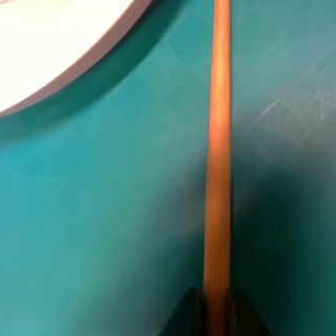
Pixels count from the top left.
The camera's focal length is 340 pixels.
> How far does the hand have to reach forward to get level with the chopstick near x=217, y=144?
Roughly 0.024 m.
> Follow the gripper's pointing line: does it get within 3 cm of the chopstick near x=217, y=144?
Nope.
